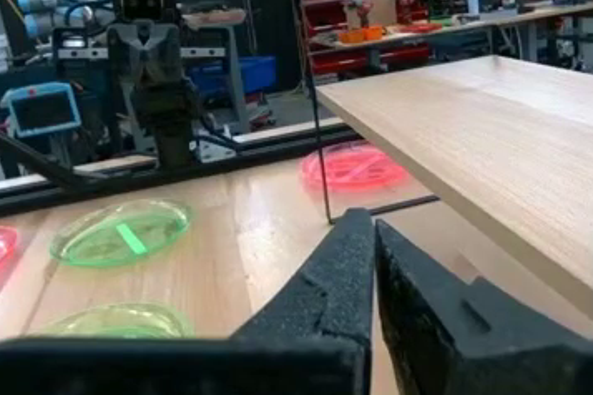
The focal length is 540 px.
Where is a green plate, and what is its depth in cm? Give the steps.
Position in the image: (118, 234)
Endpoints: (52, 251), (189, 217)
Apparent span = sqrt((189 - 52)^2 + (251 - 217)^2) = 141 px
Physical span ≈ 15.0 cm
Distance = focal length * physical span / apparent span = 540 * 15.0 / 141 = 57.4 cm
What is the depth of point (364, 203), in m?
0.60
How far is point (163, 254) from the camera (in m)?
0.54
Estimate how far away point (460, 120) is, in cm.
34.9
